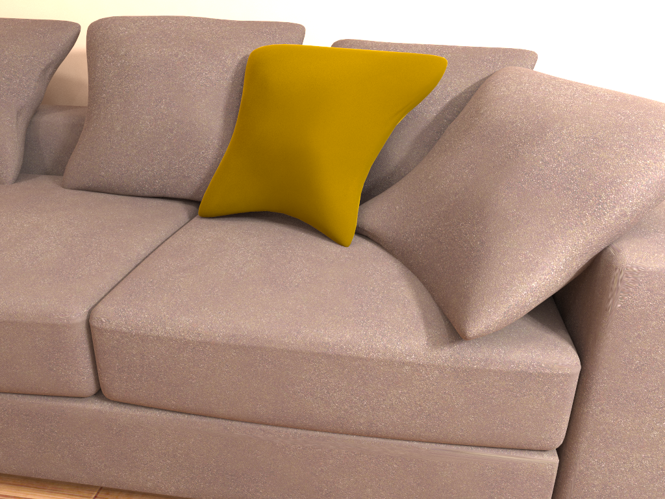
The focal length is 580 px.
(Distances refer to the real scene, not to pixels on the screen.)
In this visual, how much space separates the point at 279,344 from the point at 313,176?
498 mm

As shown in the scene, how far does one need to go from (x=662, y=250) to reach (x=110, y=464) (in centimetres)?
128

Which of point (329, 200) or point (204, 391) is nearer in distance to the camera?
point (204, 391)

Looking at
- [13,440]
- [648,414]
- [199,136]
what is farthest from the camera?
[199,136]

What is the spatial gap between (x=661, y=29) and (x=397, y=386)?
5.99 ft

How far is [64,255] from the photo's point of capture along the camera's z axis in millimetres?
1433

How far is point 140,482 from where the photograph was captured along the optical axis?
1.38m

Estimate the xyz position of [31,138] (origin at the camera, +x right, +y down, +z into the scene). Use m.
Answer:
(-1.13, -0.42, 2.16)

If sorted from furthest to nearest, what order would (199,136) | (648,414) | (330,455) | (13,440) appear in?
1. (199,136)
2. (13,440)
3. (330,455)
4. (648,414)

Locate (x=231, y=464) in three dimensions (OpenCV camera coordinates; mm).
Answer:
(-231, 491, 1317)

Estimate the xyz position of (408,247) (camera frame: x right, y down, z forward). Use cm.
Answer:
(18, -1, 137)

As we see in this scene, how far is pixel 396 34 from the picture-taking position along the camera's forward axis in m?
2.27

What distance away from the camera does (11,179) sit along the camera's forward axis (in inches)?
79.3

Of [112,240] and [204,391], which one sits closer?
[204,391]

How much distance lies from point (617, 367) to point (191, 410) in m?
0.88

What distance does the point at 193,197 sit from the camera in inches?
72.8

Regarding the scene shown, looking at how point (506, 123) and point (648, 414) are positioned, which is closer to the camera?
point (648, 414)

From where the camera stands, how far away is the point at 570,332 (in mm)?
1224

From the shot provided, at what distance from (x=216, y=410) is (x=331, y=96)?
2.69 feet

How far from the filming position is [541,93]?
1324 millimetres

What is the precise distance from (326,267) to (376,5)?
133 cm

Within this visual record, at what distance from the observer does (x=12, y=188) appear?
196cm

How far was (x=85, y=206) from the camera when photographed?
176cm
